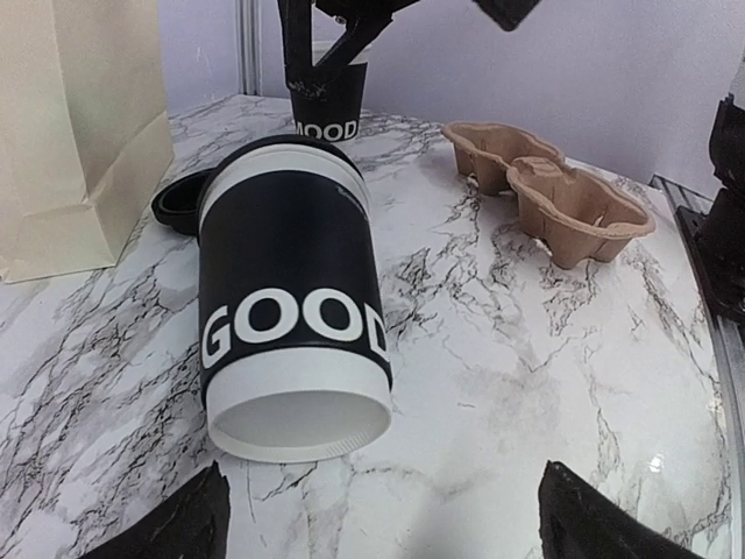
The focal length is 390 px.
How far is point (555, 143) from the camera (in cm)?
51.2
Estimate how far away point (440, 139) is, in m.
0.443
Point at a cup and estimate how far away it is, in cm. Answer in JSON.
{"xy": [298, 381], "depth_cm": 10.1}
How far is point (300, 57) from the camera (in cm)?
14.8
